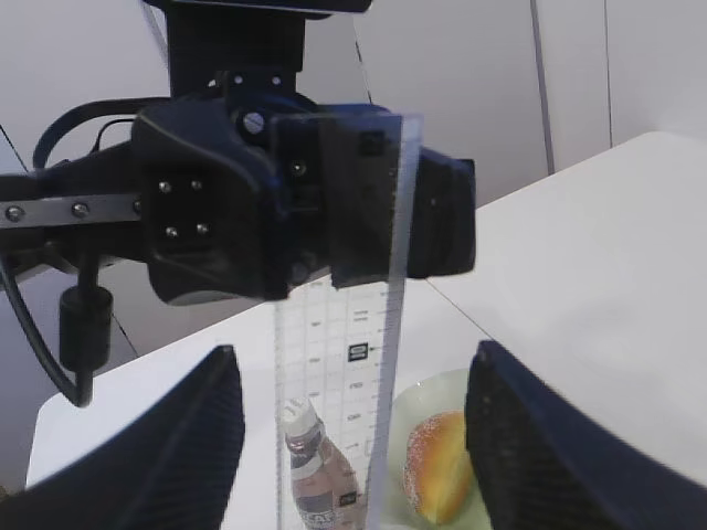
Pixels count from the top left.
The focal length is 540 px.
[request] What's the approach distance from the fingertips to the bread, in millimetres? No need to be exact.
[reply] around 254 mm
[request] What two moves in the plane at right angles to the fingers would put the TCP in line with the bread, in millimetres? No need to be exact.
[reply] 82 mm to the right and 316 mm down
